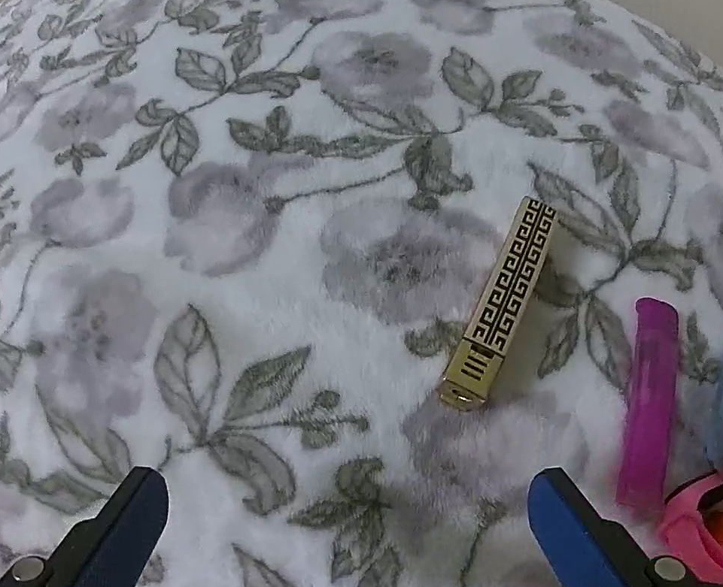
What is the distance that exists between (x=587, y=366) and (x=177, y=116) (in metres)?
0.218

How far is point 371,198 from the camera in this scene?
0.185m

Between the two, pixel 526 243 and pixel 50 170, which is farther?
pixel 50 170

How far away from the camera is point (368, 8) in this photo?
245mm

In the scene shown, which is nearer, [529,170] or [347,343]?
[347,343]

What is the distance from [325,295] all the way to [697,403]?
0.156 m

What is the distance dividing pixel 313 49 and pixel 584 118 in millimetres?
146

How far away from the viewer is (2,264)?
179 millimetres

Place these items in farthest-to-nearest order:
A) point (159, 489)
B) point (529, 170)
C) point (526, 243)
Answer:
point (529, 170) → point (526, 243) → point (159, 489)

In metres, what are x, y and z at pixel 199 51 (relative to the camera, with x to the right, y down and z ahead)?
(-0.093, -0.145, 0.235)

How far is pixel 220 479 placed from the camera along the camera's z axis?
0.464 feet

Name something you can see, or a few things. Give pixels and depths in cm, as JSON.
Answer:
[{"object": "floral blanket", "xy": [227, 293], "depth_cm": 16.9}, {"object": "gold patterned bar", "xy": [502, 316], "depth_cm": 14.4}, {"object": "purple tube", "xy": [648, 400], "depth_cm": 14.0}]

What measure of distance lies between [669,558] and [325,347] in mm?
125

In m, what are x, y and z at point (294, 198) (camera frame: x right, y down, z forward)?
(-0.027, -0.039, 0.186)

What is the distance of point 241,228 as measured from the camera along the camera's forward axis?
181 mm

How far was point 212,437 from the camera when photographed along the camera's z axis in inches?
5.78

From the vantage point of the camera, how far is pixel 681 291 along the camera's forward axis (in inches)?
6.54

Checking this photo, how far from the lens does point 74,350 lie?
0.160 m
